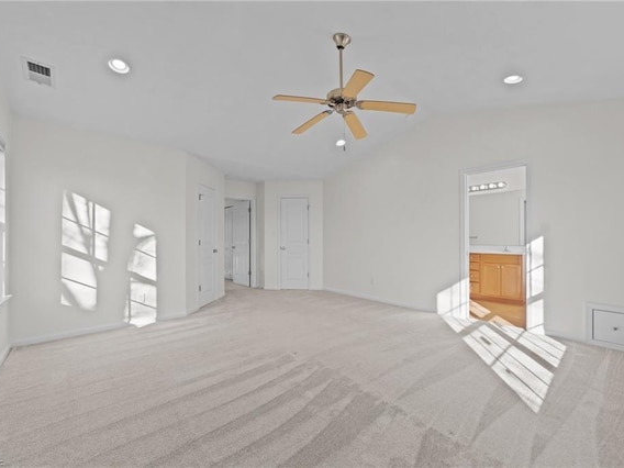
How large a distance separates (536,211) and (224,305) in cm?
465

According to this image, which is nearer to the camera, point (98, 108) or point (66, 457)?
point (66, 457)

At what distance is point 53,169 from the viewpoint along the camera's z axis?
12.3 ft

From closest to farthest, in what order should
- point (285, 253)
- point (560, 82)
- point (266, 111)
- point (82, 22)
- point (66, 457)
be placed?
point (66, 457), point (82, 22), point (560, 82), point (266, 111), point (285, 253)

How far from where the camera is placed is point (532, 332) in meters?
3.81

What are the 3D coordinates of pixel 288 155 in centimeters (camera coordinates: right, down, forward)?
(-40, -134, 559)

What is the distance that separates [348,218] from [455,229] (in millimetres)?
2232

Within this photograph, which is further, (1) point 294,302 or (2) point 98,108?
(1) point 294,302

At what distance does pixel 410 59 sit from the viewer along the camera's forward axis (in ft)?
10.4

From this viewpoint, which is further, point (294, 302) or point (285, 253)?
point (285, 253)

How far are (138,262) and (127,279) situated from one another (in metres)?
0.26

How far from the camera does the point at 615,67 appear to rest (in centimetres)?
284

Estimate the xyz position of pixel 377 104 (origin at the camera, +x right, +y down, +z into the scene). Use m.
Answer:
(0.54, -1.07, 2.69)

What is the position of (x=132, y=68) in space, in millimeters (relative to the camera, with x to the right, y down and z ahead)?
(-1679, -1549, 3092)

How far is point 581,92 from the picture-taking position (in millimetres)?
3325

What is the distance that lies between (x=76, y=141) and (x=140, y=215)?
3.61ft

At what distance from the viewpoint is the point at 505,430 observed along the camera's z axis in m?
1.93

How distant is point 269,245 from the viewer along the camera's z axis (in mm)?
7154

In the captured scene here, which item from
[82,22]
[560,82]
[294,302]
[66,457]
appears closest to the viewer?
[66,457]

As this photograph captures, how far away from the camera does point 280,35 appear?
2829mm

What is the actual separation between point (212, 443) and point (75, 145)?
3750mm

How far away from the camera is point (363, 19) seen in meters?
2.59

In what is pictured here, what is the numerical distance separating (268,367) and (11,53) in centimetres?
345
